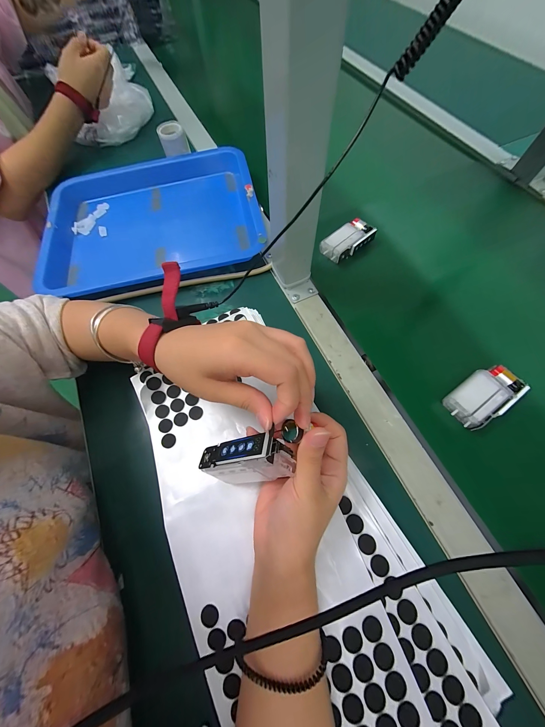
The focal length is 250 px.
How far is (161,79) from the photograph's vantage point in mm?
599

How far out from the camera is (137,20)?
701 mm

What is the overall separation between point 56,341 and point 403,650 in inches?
15.79

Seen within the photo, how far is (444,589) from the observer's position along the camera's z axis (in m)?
0.209

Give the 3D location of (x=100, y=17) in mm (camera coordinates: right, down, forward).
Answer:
(-453, -910, 656)

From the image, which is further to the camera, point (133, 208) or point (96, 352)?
point (133, 208)

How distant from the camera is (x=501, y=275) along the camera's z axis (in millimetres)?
384

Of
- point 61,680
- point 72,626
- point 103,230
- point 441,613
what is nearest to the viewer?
point 61,680

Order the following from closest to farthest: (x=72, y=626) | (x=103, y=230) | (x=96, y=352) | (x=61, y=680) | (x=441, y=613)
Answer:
1. (x=61, y=680)
2. (x=72, y=626)
3. (x=441, y=613)
4. (x=96, y=352)
5. (x=103, y=230)

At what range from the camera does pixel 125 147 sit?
520mm

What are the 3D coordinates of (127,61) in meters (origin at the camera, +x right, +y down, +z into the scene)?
(-0.373, -0.779, 0.643)

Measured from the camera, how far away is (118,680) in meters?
0.182

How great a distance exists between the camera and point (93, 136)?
1.650 ft

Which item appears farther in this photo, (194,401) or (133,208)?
(133,208)

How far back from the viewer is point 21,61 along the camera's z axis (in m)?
0.652

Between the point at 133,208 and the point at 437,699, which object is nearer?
the point at 437,699

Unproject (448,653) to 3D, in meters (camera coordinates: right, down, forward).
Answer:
(0.133, 0.218, 0.188)

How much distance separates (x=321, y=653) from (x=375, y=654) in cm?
5.4

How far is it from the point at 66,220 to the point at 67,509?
441 millimetres

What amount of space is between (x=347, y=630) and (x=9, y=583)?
23.0 cm

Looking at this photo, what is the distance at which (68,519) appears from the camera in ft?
0.676

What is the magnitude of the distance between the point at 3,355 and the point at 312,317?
1.023ft

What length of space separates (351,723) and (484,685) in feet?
0.333
